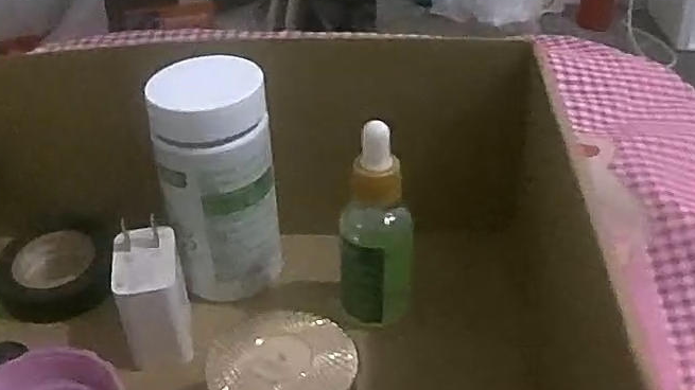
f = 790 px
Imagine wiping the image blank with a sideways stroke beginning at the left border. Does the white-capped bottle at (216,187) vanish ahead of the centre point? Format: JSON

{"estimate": "yes"}

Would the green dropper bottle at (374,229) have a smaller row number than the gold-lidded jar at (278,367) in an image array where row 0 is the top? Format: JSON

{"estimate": "yes"}

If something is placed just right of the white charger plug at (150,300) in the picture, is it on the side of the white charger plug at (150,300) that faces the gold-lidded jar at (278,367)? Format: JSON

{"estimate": "yes"}

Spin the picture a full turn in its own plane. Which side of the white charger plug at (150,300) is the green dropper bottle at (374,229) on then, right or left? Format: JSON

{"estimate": "right"}

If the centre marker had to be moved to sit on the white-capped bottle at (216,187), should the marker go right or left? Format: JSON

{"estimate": "left"}

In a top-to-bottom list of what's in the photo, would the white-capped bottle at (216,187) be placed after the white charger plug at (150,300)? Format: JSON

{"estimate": "no"}

